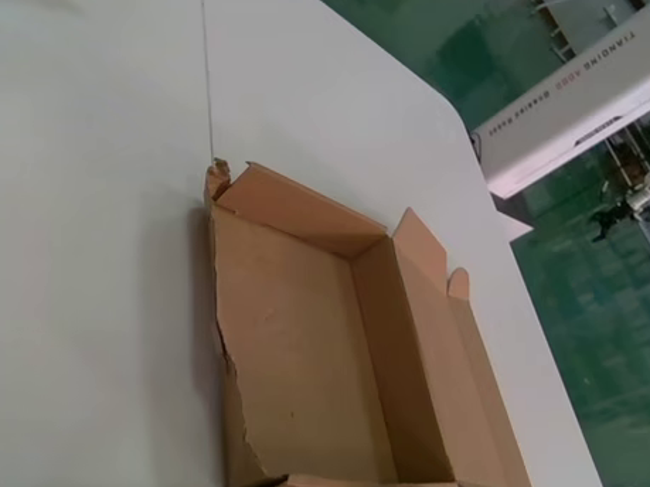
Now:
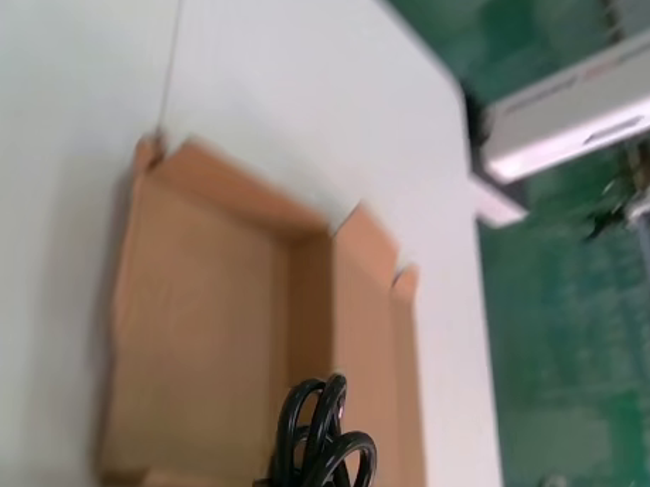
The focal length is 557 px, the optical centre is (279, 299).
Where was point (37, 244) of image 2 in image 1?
[130, 278]
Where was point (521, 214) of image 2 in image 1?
[525, 230]
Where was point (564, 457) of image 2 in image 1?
[627, 466]
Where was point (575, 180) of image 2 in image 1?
[566, 191]
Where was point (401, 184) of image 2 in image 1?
[430, 196]
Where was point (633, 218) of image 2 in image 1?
[636, 212]
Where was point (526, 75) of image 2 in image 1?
[496, 103]
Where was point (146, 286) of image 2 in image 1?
[234, 307]
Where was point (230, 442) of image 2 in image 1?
[342, 451]
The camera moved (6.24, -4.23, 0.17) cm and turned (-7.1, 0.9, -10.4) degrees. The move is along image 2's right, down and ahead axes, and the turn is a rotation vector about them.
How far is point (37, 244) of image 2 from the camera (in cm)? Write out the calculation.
Same point in image 1: (130, 278)
Lens distortion: small
With the camera's turn undone = (130, 278) rotated by (7.1, -0.9, 10.4) degrees = (131, 180)
Parallax in x = 131 - 37 = 94 px
Pixels from centre = 131 - 279 = -148 px
Depth = (focal length * move right - pixels from centre * move ahead) / parallax = (557 * 6.24 - (-148) * 0.17) / 94 = (3475.68 - (-25.16)) / 94 = 3500.84 / 94 = 37.2 cm
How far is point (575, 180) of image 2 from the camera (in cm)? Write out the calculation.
Same point in image 1: (566, 191)
Lens distortion: small
With the camera's turn undone = (566, 191) rotated by (7.1, -0.9, 10.4) degrees = (584, 174)
Parallax in x = 584 - 575 = 9 px, too small to triangulate
Depth by eye ~ 409.4 cm
